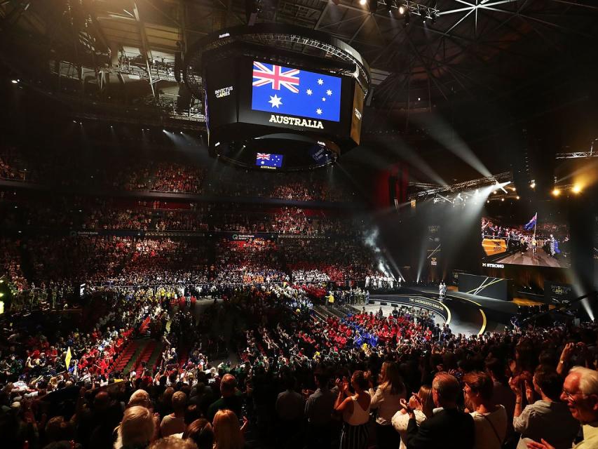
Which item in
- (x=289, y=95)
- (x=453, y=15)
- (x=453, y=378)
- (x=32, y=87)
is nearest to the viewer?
(x=453, y=378)

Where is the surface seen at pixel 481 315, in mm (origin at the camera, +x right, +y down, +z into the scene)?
(9844, 4876, 16865)

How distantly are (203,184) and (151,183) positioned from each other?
15.1 feet

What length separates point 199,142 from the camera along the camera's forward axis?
32.2 m

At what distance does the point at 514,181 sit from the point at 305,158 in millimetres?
10935

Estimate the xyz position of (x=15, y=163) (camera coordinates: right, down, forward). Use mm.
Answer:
(-20914, -4530, 24195)

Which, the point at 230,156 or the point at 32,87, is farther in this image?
the point at 32,87

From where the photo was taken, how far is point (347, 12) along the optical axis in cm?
1199

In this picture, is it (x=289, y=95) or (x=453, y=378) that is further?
(x=289, y=95)

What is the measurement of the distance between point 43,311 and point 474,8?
20.4 metres

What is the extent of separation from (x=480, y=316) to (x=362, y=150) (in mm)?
18388

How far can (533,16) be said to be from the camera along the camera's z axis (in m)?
11.7

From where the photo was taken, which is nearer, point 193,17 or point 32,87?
point 193,17

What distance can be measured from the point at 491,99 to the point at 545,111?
3227mm

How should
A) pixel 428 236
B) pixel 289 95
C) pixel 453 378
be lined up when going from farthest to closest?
pixel 428 236 → pixel 289 95 → pixel 453 378

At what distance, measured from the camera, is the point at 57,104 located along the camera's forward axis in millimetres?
23700

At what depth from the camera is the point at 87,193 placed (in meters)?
27.2

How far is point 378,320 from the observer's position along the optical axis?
48.5ft

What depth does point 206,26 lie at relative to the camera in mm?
13608

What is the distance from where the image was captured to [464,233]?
82.7 ft

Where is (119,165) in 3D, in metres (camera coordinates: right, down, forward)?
(-16.47, -5.39, 29.86)

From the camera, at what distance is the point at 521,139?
15551 mm

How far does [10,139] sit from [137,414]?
31627mm
